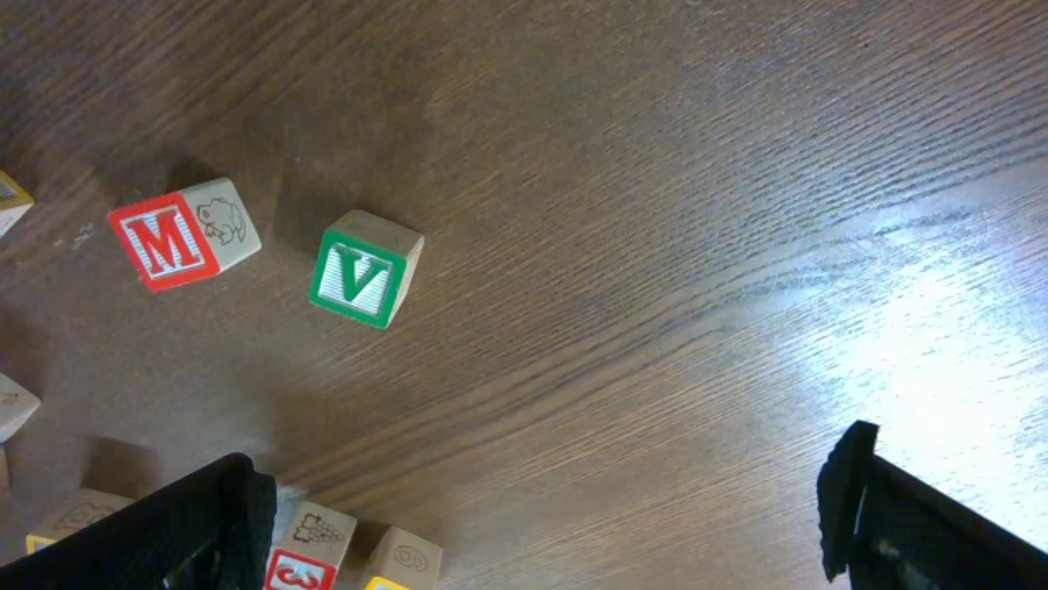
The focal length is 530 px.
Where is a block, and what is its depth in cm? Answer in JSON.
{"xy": [369, 248], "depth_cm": 18.0}
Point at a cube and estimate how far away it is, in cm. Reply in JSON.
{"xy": [307, 556], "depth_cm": 24.2}
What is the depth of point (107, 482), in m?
0.263
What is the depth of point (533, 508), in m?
0.260
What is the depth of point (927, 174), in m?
0.194
